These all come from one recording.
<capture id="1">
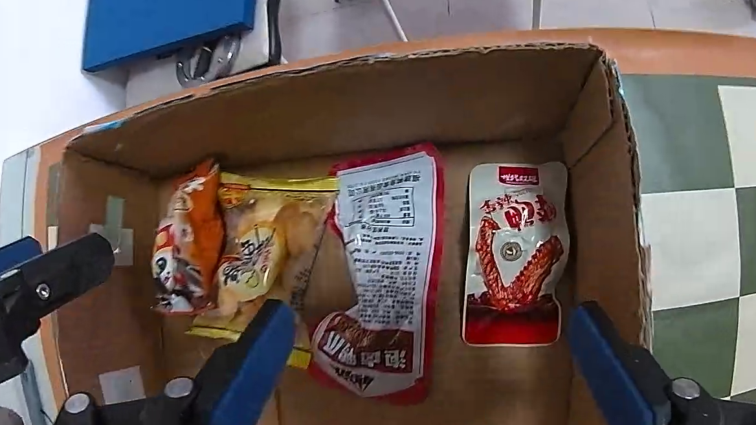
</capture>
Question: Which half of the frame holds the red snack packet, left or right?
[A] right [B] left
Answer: A

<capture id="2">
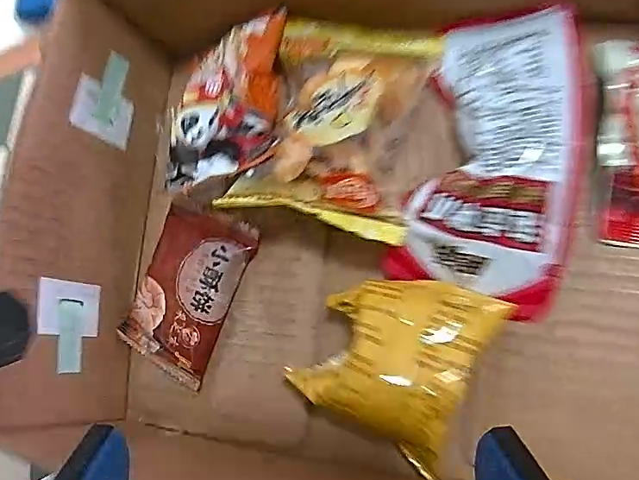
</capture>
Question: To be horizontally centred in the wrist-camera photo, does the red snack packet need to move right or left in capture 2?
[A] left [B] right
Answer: B

